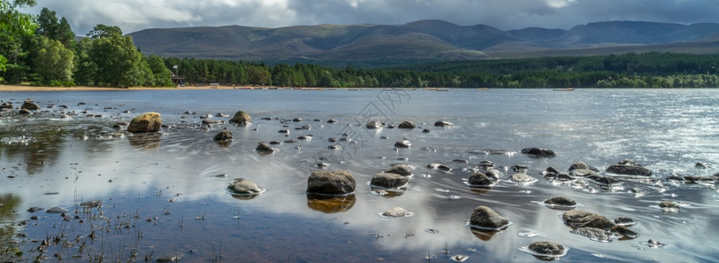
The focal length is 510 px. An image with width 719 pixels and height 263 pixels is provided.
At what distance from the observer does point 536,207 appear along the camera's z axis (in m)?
16.5

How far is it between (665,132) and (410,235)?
4018 centimetres

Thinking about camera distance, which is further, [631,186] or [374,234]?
[631,186]

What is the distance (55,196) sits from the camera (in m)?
16.2

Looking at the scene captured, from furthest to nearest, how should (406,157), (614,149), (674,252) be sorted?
(614,149)
(406,157)
(674,252)

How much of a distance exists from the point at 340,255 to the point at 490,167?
1447cm

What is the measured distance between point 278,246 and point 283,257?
743 mm

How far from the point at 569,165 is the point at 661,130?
84.1ft

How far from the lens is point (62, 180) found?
62.3 feet

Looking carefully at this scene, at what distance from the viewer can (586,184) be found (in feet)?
67.4

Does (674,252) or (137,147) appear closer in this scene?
(674,252)

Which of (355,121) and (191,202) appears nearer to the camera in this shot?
(191,202)

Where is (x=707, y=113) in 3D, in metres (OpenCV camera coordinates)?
(46.99, -2.39, 69.27)

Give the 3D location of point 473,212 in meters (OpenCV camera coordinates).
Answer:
(3.21, 2.29, 14.48)

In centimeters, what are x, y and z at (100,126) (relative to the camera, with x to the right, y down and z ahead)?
(-2176, -45, 4317)

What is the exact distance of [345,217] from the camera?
14.8m

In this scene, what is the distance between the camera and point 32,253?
1060 cm

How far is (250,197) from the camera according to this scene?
17.0 meters

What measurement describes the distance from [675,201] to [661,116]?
54.4 metres

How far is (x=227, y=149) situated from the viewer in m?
29.8

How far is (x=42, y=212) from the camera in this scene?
1395 cm

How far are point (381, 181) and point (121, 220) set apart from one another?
9304mm

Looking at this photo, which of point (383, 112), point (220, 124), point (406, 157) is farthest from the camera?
point (383, 112)
